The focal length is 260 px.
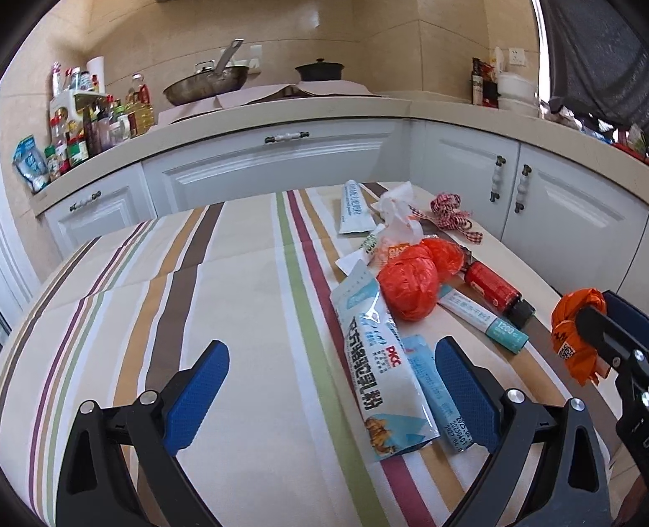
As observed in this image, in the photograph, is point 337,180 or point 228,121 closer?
point 228,121

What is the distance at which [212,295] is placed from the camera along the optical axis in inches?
8.71

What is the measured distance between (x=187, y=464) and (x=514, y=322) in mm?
248

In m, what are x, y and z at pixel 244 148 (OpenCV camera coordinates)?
(-0.208, -0.300, 0.601)

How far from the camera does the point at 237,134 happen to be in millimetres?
572

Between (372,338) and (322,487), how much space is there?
9.0cm

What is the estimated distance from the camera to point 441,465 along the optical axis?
92mm

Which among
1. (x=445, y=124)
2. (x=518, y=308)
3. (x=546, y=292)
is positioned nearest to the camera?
(x=518, y=308)

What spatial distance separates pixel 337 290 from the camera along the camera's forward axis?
0.672ft

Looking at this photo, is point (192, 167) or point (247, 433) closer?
point (247, 433)

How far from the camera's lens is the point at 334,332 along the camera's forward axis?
0.181m

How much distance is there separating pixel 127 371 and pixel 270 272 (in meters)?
0.165

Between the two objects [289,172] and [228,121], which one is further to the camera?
[289,172]

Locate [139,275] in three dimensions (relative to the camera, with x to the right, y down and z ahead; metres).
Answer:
(-0.234, 0.013, 0.261)

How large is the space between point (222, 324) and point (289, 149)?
58.5 cm

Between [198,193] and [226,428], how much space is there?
63.5 cm

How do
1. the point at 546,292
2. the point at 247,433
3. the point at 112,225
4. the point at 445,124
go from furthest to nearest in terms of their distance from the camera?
the point at 445,124 > the point at 112,225 > the point at 546,292 > the point at 247,433

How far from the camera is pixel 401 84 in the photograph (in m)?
0.818

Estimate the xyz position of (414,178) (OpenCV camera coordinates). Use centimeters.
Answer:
(31.0, -29.8, 81.9)

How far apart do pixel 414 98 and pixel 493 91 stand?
35.0 centimetres

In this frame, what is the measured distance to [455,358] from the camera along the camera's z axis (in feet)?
0.296

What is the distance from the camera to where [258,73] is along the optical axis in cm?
91.1

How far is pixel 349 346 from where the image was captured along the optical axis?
0.151m
